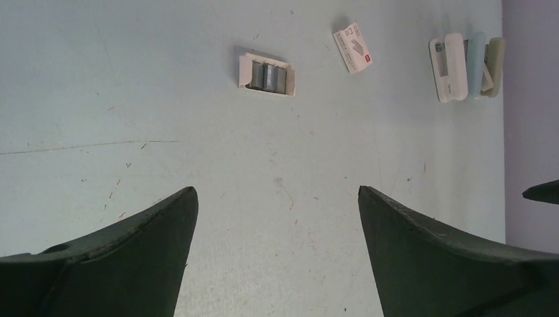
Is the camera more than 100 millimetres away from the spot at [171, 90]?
yes

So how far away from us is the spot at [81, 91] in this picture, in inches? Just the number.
8.5

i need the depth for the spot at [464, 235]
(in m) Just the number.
0.085

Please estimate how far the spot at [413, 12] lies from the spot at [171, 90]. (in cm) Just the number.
39.8

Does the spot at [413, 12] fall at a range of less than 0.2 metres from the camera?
no

